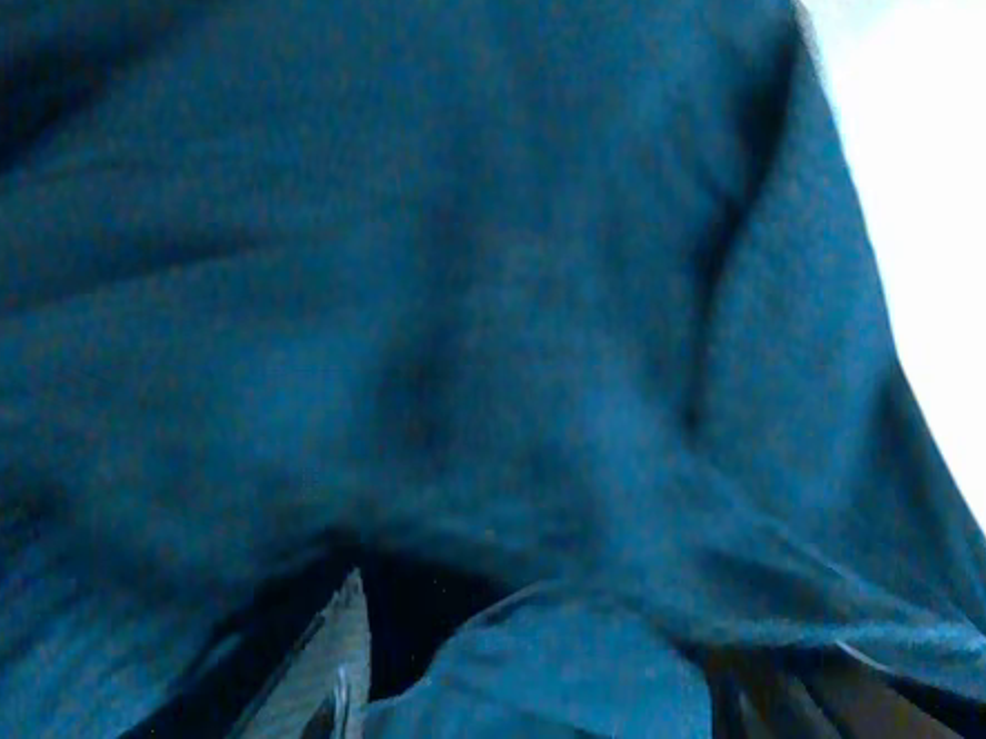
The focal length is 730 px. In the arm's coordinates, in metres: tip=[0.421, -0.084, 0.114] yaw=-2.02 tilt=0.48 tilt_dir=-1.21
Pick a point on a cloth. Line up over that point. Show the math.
Cloth: pixel (352, 257)
Going straight down, the gripper lands at: (418, 443)
Error right in the image ≈ -0.015 m
Error up in the image ≈ 0.044 m
Image right, in the arm's axes = (cos(yaw), sin(yaw)) = (cos(-2.02), sin(-2.02)) = (-0.434, -0.901)
Image up, in the arm's axes = (-sin(yaw), cos(yaw)) = (0.901, -0.434)
Move = error right × image right + error up × image up = -0.015 × (-0.434, -0.901) + 0.044 × (0.901, -0.434) = (0.046, -0.006) m
Target = tip + move = (0.421, -0.084) + (0.046, -0.006) = (0.467, -0.090) m
Length of the move = √(0.046² + (-0.006)²) = 0.046 m
Lined up before moving (within 0.02 m)? 0.046 ≥ 0.02, so no
